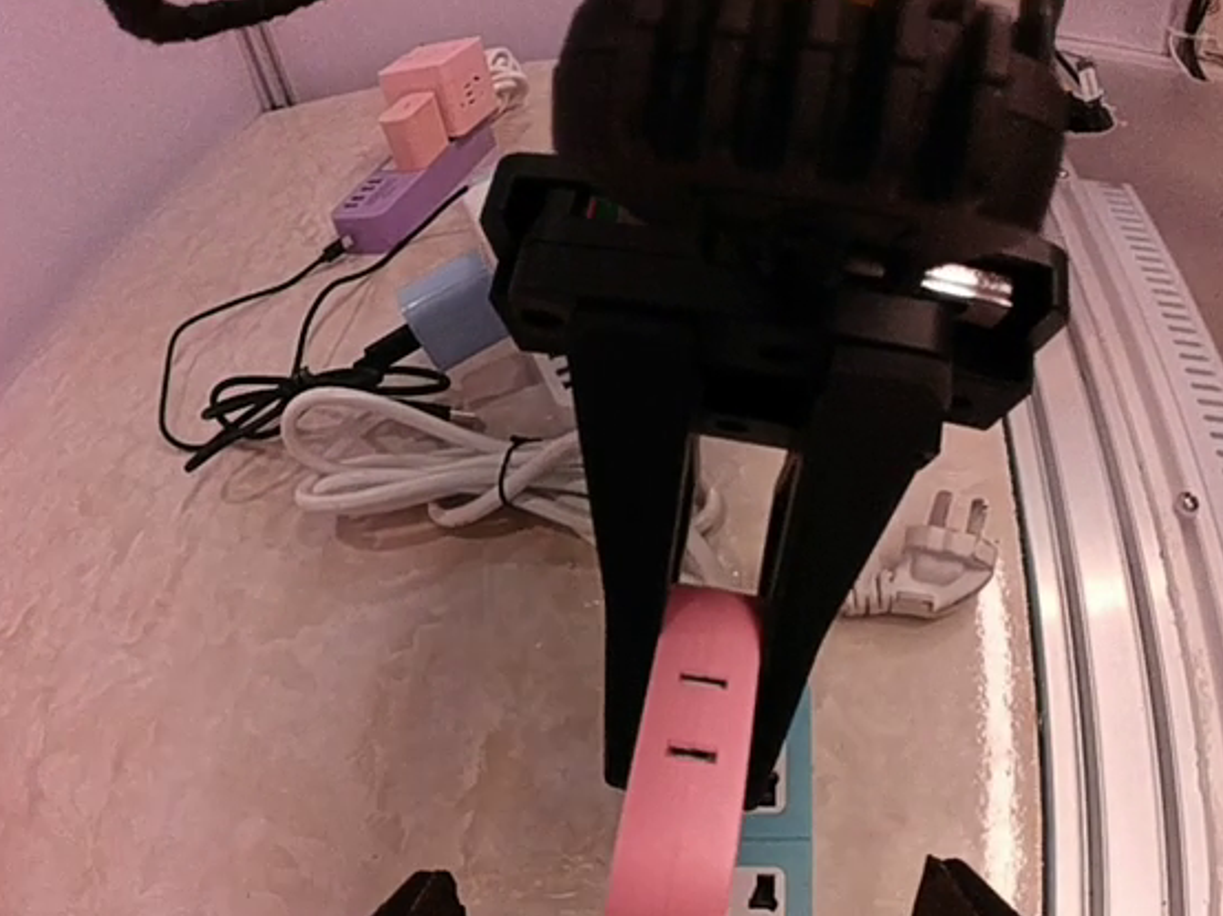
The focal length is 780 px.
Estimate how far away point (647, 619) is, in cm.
12.2
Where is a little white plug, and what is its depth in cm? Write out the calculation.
Pixel: (948, 563)
Edge pixels: (905, 550), (963, 601)
Size in the image = √((963 − 905)² + (601 − 550)²) = 77 px
Physical size ≈ 2.7 cm
Depth = focal length × physical size / size in the image = 780 × 2.7 / 77 = 27.4 cm
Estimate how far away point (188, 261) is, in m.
0.522
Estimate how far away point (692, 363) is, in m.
0.115
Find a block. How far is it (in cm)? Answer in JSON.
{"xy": [413, 122], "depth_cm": 44.9}
